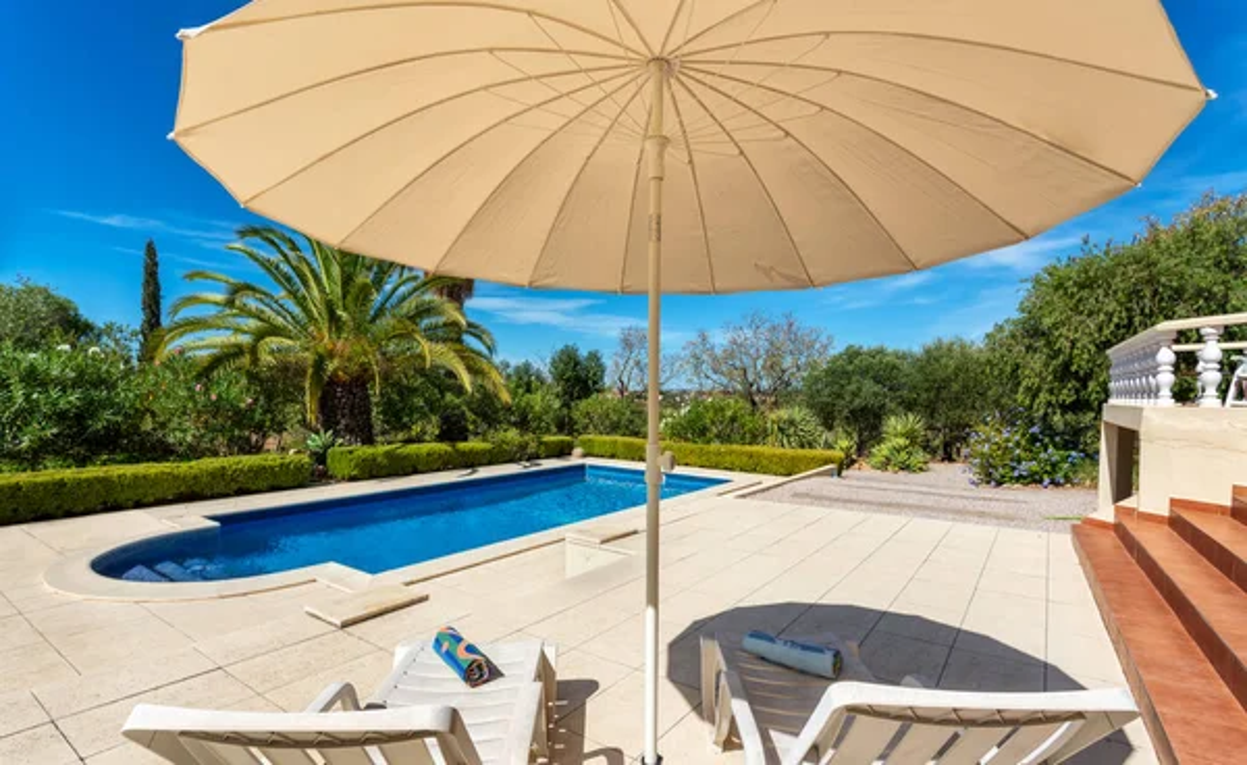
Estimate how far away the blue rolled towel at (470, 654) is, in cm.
267.0
